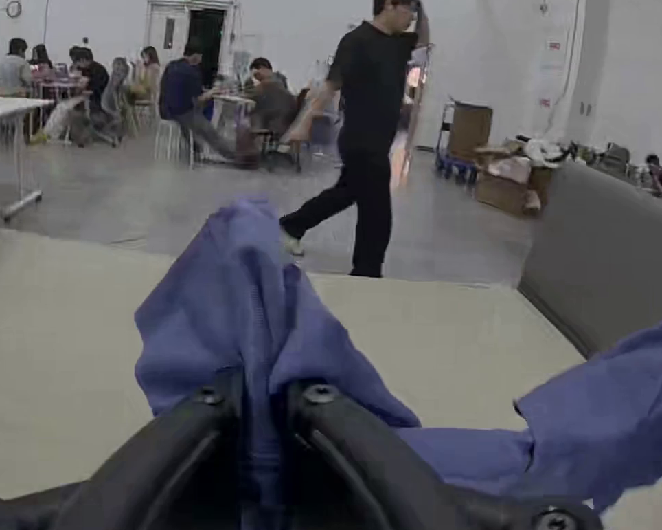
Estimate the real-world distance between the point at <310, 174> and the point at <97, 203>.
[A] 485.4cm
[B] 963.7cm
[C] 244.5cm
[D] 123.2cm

C

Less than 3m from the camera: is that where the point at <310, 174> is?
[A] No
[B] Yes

A

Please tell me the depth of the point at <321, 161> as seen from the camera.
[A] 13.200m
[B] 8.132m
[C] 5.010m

C

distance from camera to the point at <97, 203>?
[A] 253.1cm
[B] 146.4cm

A

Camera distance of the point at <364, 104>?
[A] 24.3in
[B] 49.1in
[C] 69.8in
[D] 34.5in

C

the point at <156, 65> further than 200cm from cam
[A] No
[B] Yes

B

